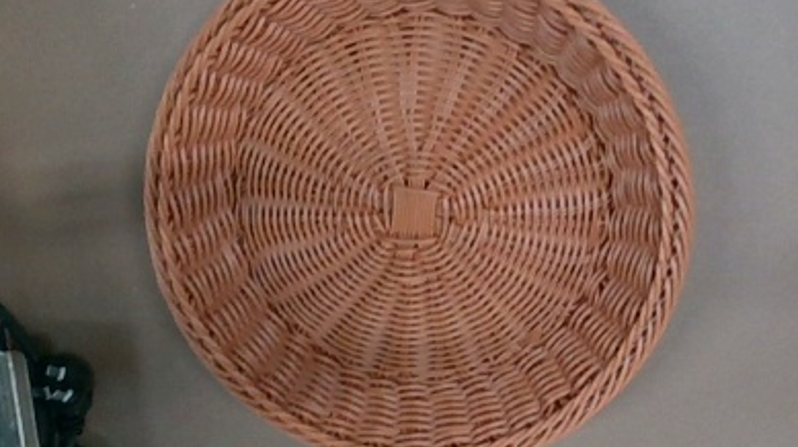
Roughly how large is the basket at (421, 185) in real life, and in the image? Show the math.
Actual span ≈ 29.0 cm
Edges: (224, 6), (613, 394)
Apparent span = sqrt((613 - 224)^2 + (394 - 6)^2) = 549 px
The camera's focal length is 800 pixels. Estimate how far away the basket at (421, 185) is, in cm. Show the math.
Depth = focal length * actual span / apparent span = 800 * 29.0 / 549 = 42.3 cm
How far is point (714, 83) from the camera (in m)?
0.438
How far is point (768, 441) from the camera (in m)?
0.501
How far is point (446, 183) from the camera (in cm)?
45.5
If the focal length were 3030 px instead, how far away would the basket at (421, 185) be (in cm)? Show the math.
Depth = focal length * actual span / apparent span = 3030 * 29.0 / 549 = 160.1 cm
